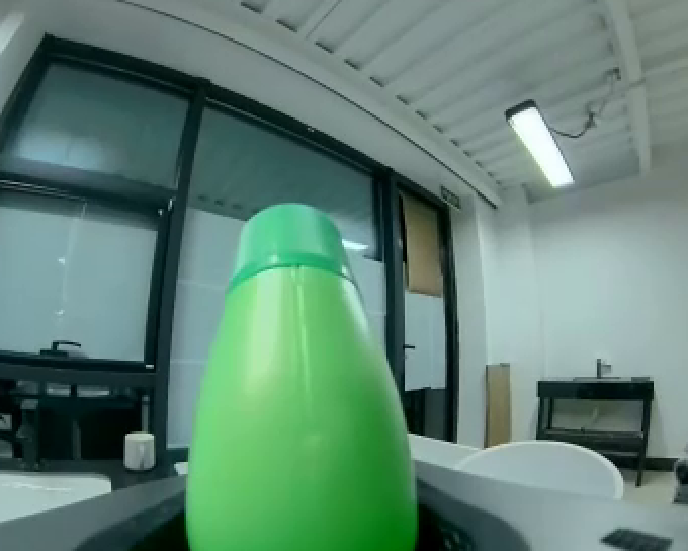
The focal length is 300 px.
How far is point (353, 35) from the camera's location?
164.1 cm

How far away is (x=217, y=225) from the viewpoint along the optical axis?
1.516 m

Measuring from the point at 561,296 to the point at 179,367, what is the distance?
3368 millimetres

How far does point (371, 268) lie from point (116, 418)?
1865 mm

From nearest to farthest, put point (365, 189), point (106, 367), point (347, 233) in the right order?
point (106, 367) → point (347, 233) → point (365, 189)

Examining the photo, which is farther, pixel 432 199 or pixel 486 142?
pixel 432 199

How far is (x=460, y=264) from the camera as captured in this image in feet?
9.678

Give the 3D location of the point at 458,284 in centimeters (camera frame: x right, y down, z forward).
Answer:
(110.5, 7.8, 293.1)

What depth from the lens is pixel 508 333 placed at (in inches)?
118.16

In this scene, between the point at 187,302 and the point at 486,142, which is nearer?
the point at 187,302

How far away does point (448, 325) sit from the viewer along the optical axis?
2.843 metres

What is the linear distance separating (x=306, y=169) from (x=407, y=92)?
3.082 feet

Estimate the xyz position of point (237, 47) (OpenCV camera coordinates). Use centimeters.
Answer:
(-52.0, -124.0, 138.9)

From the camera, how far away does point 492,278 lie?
2.923 m

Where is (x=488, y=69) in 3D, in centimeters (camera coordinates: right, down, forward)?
(101.4, -139.7, 185.6)

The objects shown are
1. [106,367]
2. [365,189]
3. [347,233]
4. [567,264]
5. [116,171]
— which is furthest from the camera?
[567,264]

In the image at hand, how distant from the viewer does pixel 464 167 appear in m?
2.708

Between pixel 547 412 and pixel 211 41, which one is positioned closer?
pixel 211 41

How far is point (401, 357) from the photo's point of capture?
226.0 cm

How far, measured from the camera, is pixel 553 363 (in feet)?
9.113

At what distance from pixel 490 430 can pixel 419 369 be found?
92.1cm

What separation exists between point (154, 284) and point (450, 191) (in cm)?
243.4

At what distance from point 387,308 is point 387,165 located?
1.191m
